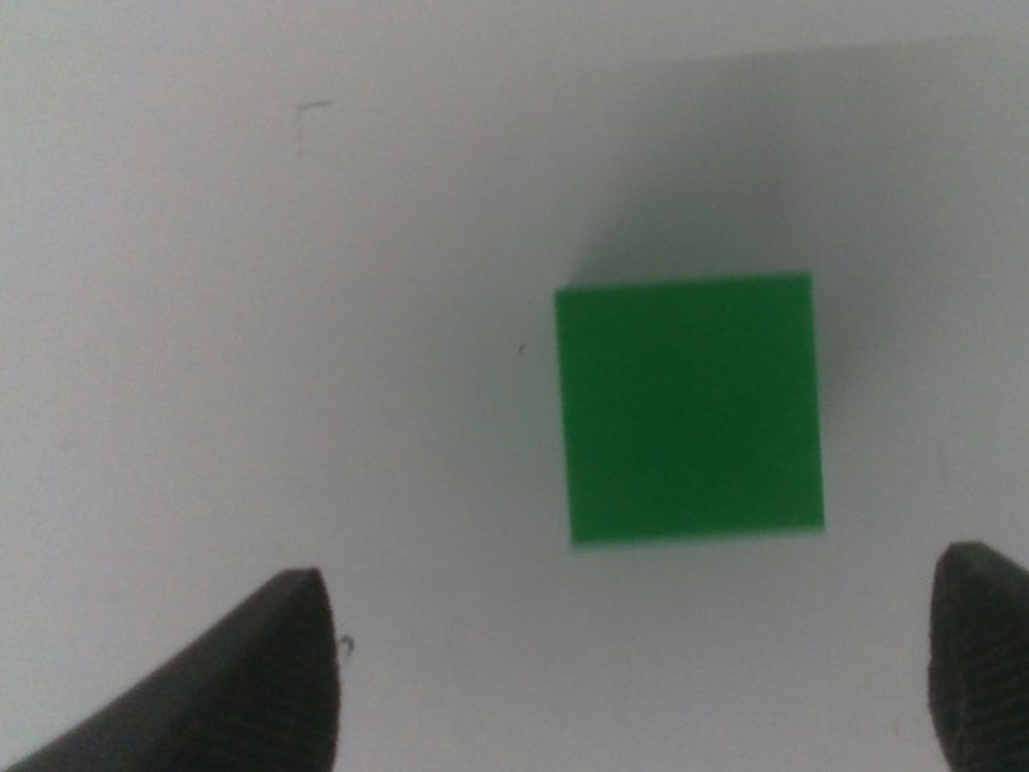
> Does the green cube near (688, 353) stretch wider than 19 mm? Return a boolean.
true
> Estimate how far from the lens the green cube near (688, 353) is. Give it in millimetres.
Looks like 177 mm.
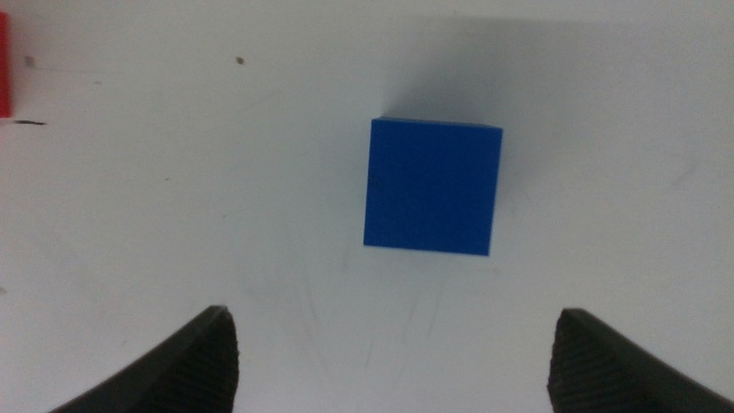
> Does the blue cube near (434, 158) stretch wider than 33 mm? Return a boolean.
true
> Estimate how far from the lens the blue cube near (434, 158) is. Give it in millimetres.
Looks like 196 mm.
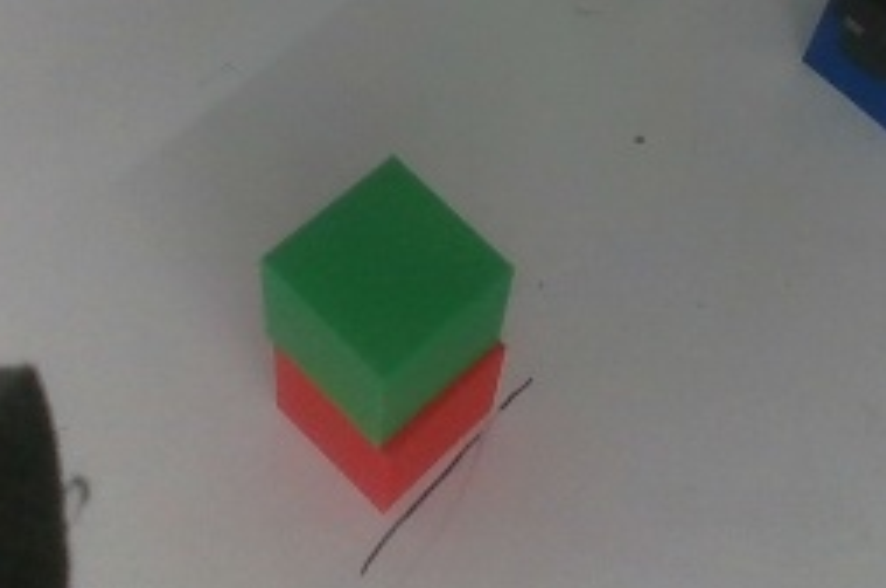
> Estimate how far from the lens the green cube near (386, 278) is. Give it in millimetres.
Looks like 425 mm.
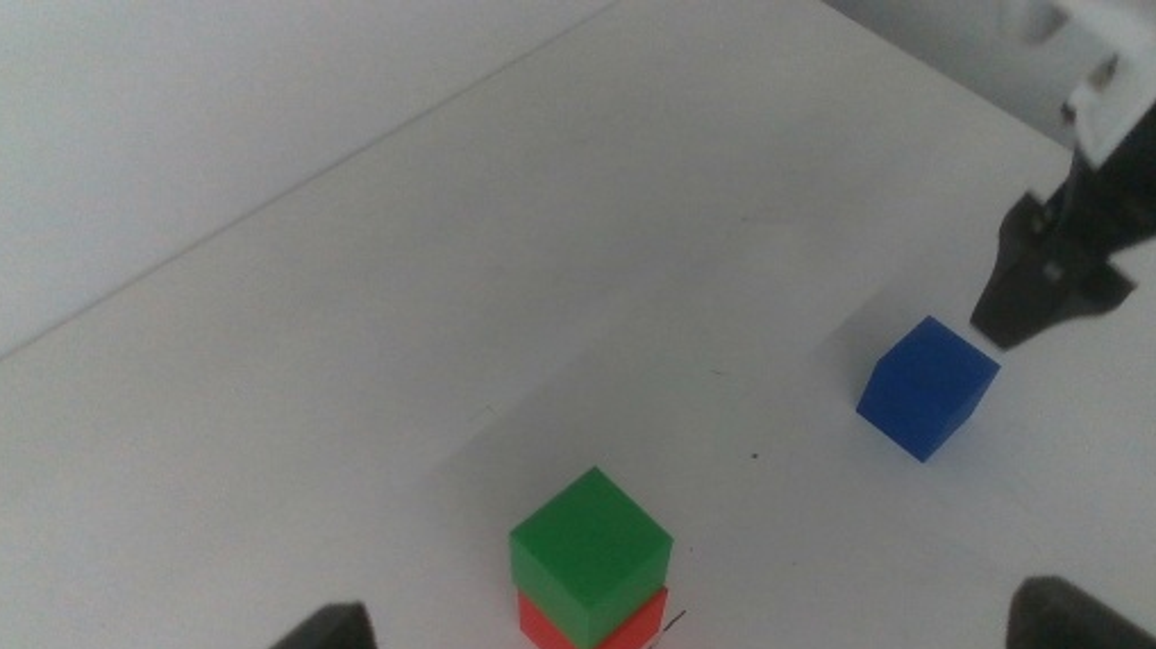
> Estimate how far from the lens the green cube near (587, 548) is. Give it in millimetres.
Looks like 426 mm.
